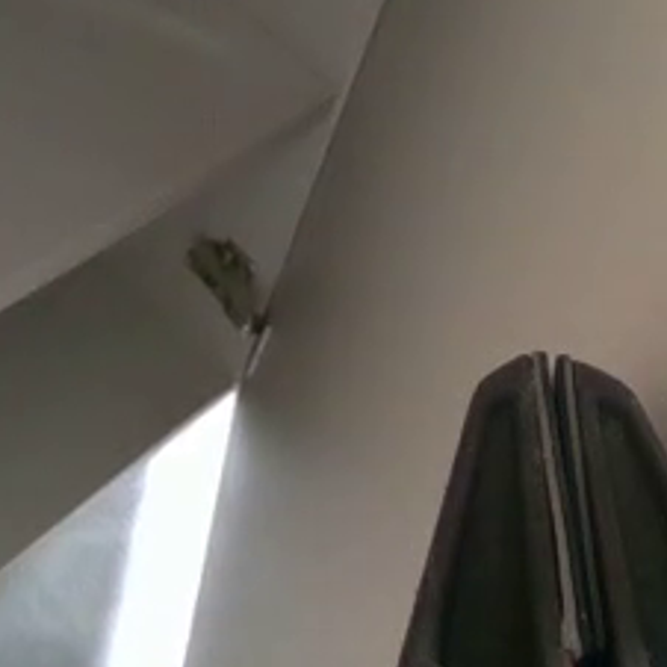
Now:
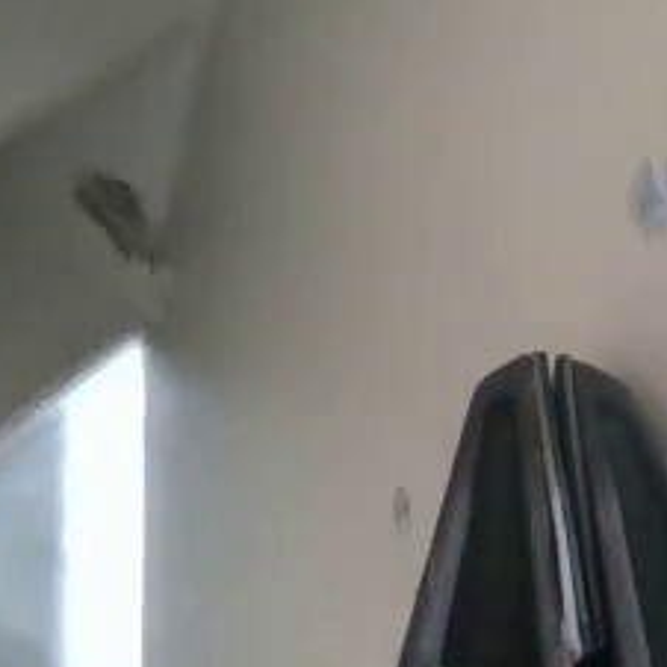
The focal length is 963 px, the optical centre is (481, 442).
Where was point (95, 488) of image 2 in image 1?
[176, 534]
